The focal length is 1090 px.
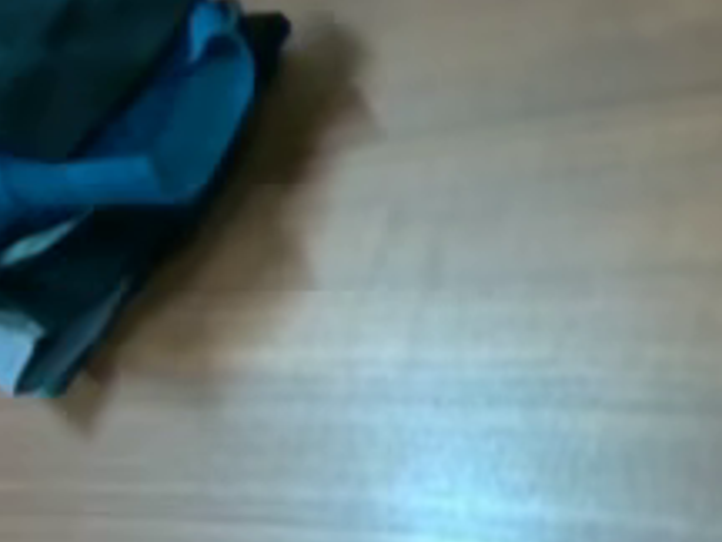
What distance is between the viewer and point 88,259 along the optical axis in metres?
0.654

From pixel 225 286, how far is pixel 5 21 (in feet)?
0.621

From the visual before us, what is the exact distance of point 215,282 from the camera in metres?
0.675

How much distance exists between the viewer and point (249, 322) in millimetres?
638

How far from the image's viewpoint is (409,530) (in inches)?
19.61

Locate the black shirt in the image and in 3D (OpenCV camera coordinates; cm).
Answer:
(5, 21), at (-19.3, -13.9, 65.4)

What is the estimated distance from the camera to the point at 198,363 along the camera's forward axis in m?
0.647

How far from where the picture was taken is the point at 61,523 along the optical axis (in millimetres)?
648

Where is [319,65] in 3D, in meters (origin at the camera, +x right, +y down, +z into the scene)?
(-0.024, -0.134, 0.726)

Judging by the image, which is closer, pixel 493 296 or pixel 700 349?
pixel 700 349

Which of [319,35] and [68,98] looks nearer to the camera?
[68,98]

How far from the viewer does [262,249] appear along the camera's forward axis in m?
0.664

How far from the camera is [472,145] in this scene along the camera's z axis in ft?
1.969

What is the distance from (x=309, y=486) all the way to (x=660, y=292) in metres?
0.197

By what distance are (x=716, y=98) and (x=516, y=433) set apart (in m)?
0.190

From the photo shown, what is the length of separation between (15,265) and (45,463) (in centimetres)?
12.4

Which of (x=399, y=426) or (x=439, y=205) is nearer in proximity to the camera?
(x=399, y=426)

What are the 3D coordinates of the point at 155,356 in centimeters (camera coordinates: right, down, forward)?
(-11.5, 4.9, 67.2)
